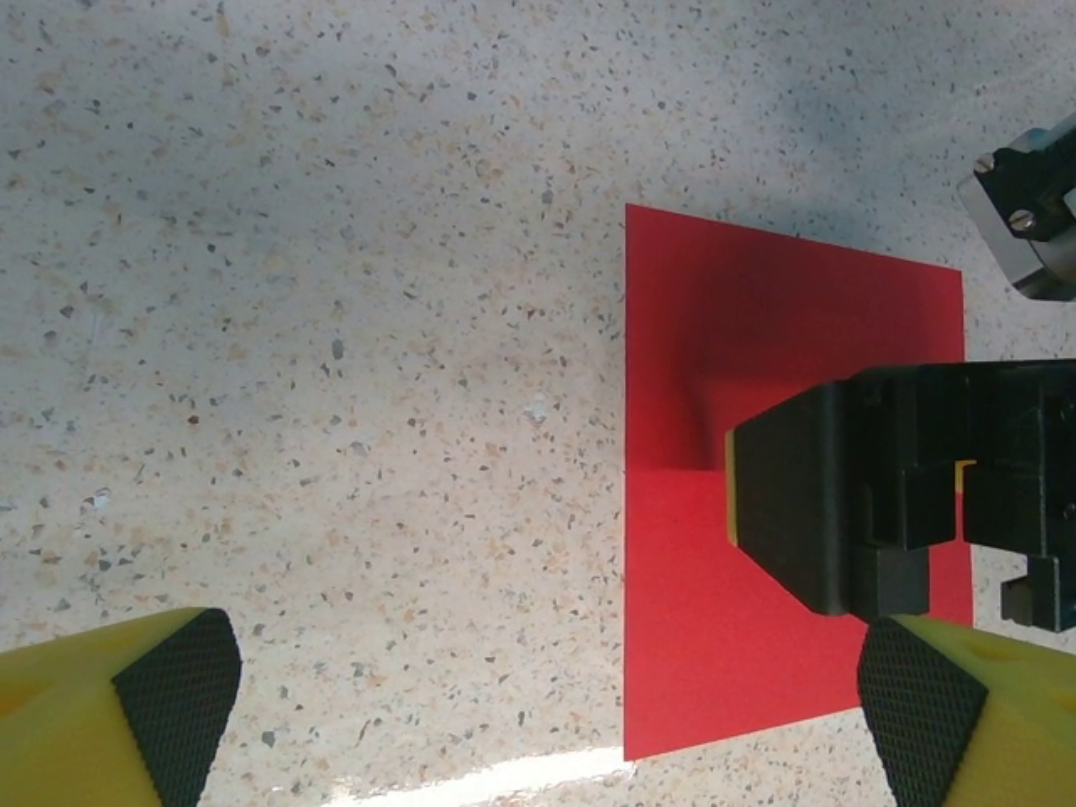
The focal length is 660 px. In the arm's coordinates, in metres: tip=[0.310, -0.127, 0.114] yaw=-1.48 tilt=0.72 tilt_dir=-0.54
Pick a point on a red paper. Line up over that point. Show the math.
Red paper: at (745, 318)
Going straight down, the gripper lands at: (380, 550)
Gap right in the image ≈ 0.136 m
Gap up in the image ≈ 0.080 m
Image right, in the arm's axes = (cos(yaw), sin(yaw)) = (cos(-1.48), sin(-1.48)) = (0.091, -0.996)
Image up, in the arm's axes = (-sin(yaw), cos(yaw)) = (0.996, 0.091)
Move = gap right × image right + gap up × image up = 0.136 × (0.091, -0.996) + 0.080 × (0.996, 0.091) = (0.092, -0.128) m
Target = tip + move = (0.310, -0.127) + (0.092, -0.128) = (0.402, -0.255) m
Distance to move = √(0.092² + (-0.128)²) = 0.158 m
Lined up already (within 0.02 m)? 0.158 ≥ 0.02, so no
